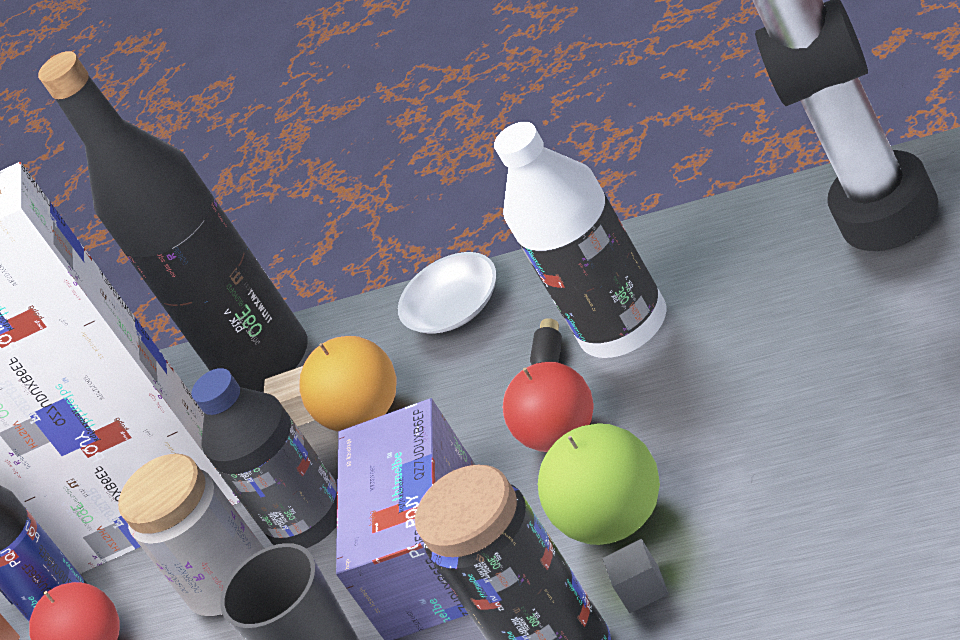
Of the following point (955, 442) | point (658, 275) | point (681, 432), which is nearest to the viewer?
point (955, 442)

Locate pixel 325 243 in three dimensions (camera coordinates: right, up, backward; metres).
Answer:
(-0.206, 0.102, -3.725)

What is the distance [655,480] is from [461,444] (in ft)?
0.563

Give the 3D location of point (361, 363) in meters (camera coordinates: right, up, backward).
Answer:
(-0.083, -0.030, -1.957)

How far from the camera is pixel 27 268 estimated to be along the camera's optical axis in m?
1.847

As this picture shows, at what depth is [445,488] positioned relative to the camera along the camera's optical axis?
1671 millimetres

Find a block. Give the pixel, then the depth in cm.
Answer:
(635, 576), 173.5 cm

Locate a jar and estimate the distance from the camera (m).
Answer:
(187,528), 1.863 m

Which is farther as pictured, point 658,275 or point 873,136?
point 658,275

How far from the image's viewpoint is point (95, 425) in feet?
6.353

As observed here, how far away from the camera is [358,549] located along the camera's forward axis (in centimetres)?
179.3

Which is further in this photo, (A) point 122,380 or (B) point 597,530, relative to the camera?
(A) point 122,380

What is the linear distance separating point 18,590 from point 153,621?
97 millimetres

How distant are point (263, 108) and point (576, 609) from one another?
2404mm

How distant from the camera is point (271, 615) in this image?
5.913ft

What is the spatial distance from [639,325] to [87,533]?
1.392ft

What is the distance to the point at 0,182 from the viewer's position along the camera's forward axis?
6.066 feet

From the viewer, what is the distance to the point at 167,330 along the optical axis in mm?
3744

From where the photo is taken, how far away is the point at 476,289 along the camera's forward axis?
2.044 m
